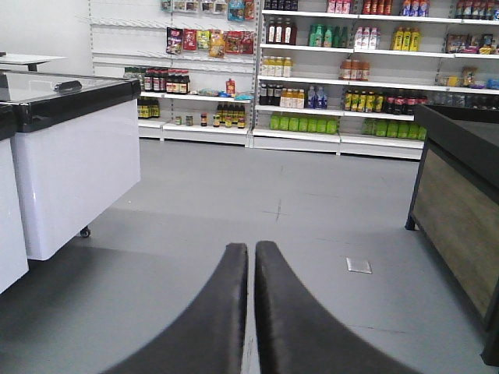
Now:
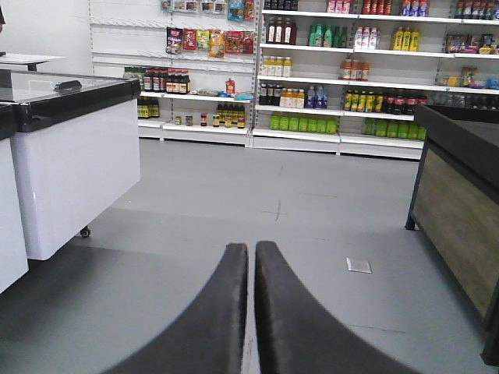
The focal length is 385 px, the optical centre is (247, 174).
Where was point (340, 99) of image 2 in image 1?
[340, 99]
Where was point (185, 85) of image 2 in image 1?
[186, 85]
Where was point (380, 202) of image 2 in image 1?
[380, 203]
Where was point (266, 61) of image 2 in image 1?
[266, 61]
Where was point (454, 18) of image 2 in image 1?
[455, 18]
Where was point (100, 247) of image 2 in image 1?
[100, 247]
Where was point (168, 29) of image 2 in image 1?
[168, 29]
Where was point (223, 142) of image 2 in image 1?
[223, 142]
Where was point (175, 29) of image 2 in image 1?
[175, 30]
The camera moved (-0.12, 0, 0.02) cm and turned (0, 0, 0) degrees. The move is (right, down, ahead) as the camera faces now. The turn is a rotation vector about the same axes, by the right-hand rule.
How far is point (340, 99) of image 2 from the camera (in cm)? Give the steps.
Same point in image 1: (340, 99)
Lens distortion: small
With the camera's turn undone = (340, 99) rotated by (0, 0, 0) degrees = (340, 99)
Disparity in x = 340 − 340 = 0 px, too small to triangulate
Depth ≈ 405.6 cm
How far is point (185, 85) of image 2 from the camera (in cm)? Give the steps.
Same point in image 1: (186, 85)
Lens distortion: small
With the camera's turn undone = (186, 85) rotated by (0, 0, 0) degrees = (186, 85)
Disparity in x = 186 − 185 = 1 px, too small to triangulate
Depth ≈ 396.4 cm
